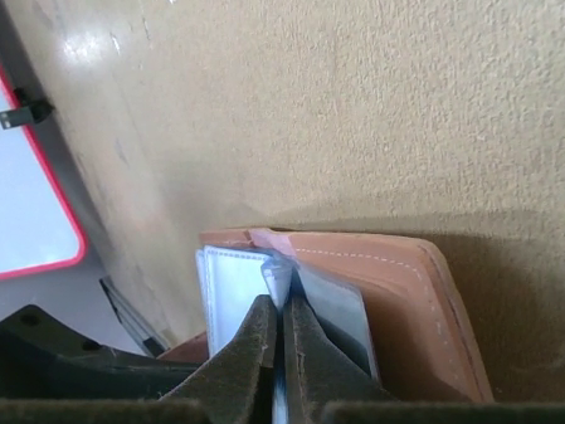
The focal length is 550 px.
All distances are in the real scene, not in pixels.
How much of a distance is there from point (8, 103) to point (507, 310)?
0.423 metres

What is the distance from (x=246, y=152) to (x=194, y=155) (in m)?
0.044

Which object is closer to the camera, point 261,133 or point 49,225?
point 261,133

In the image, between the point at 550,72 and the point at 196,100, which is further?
the point at 196,100

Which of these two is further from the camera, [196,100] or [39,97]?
[39,97]

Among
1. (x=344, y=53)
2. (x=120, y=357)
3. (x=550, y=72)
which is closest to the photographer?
(x=550, y=72)

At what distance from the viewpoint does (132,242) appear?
38.6 centimetres

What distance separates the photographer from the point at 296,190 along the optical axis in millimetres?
140

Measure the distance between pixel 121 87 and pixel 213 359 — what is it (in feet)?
0.561

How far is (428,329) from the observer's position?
0.100 metres

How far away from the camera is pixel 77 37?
26.5 cm

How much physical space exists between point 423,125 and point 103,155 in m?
0.280

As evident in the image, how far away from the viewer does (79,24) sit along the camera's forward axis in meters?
0.251

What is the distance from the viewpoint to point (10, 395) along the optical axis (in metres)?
0.223

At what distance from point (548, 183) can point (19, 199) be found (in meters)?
0.462

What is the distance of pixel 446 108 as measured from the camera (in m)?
0.086

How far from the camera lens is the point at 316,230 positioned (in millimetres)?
140

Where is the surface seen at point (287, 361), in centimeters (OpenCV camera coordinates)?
(0.1, 2.7, 9.7)

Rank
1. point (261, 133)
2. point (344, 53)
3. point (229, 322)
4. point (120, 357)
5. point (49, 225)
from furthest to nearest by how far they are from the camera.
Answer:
point (49, 225)
point (120, 357)
point (229, 322)
point (261, 133)
point (344, 53)

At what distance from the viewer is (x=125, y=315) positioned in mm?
634

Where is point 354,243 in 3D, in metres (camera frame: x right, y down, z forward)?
(0.015, 0.007, 0.115)

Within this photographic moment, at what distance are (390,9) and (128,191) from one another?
25.5 centimetres

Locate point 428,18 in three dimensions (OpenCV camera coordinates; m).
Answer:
(0.021, -0.028, 0.081)
